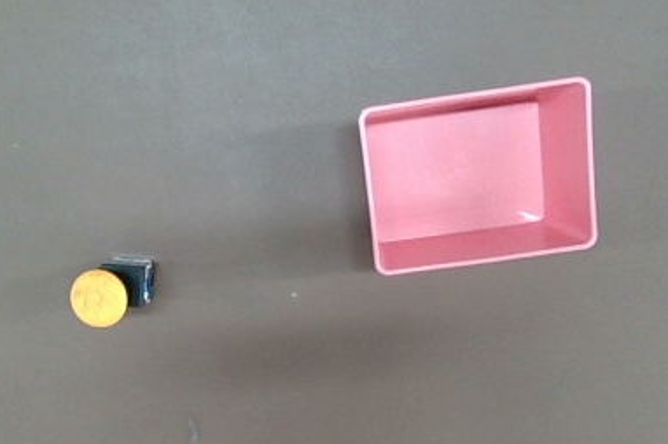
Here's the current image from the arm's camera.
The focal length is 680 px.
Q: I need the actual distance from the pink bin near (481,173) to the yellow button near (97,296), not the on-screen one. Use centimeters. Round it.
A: 29
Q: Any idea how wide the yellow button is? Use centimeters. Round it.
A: 4
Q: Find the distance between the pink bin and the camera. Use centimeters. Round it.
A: 50
